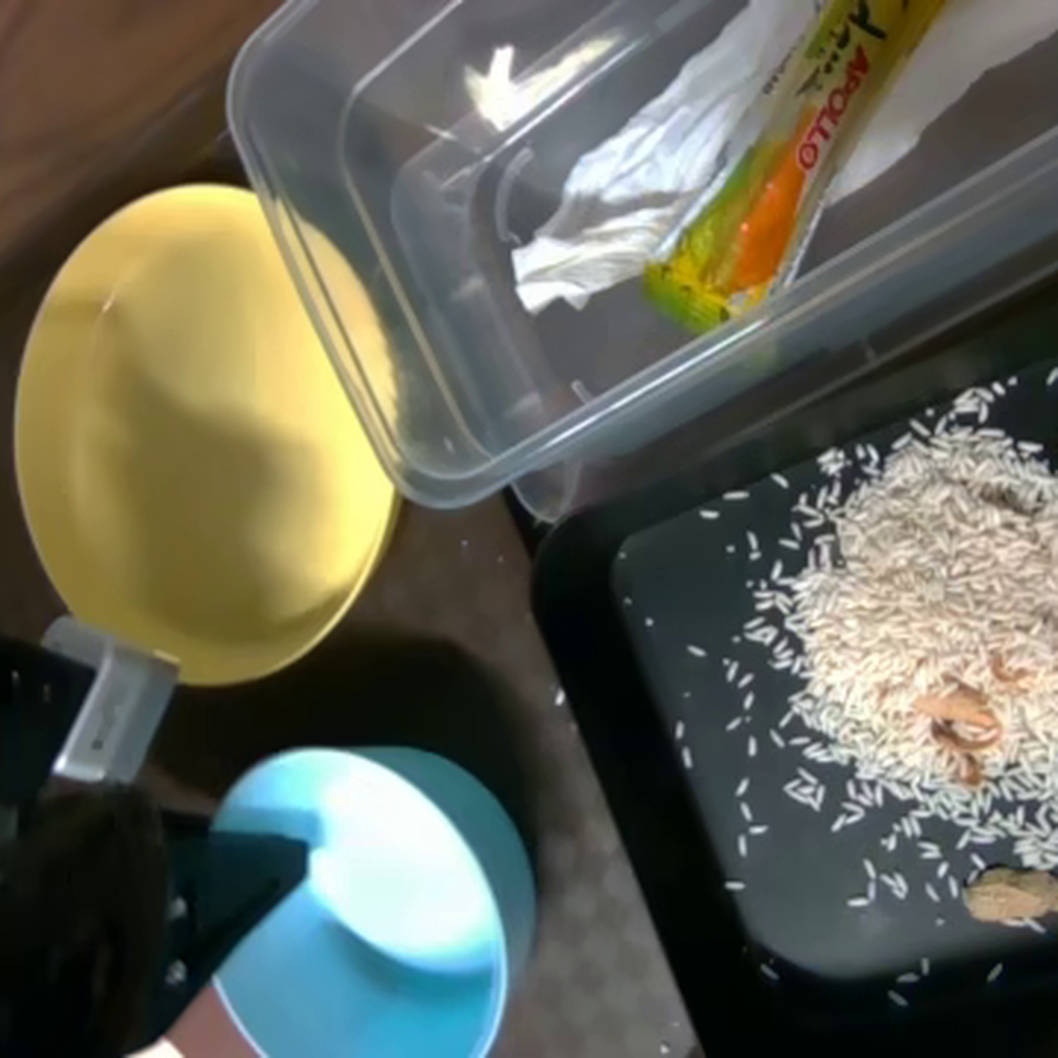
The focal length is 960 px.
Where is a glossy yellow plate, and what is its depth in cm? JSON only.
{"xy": [204, 486], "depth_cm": 37.3}
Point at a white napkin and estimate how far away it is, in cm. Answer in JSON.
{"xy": [642, 174], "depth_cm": 28.4}
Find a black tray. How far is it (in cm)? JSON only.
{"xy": [642, 562], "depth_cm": 31.1}
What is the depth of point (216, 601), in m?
0.373
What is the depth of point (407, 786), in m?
0.293
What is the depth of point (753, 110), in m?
0.243
